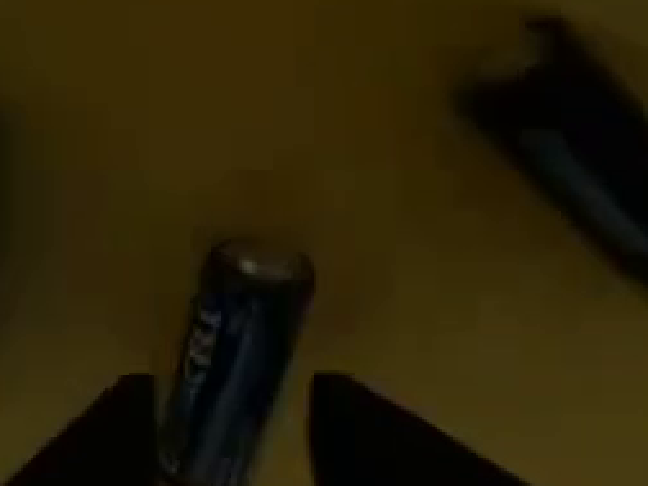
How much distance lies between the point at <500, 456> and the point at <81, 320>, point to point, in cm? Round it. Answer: approx. 6 centimeters
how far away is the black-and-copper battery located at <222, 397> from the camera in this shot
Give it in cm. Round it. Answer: approx. 11 centimeters
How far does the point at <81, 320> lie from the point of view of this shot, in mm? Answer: approx. 106 millimeters
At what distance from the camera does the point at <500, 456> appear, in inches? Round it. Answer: approx. 5 inches
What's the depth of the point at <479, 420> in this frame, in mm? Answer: approx. 123 millimeters
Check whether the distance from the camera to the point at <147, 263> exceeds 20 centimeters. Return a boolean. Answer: false
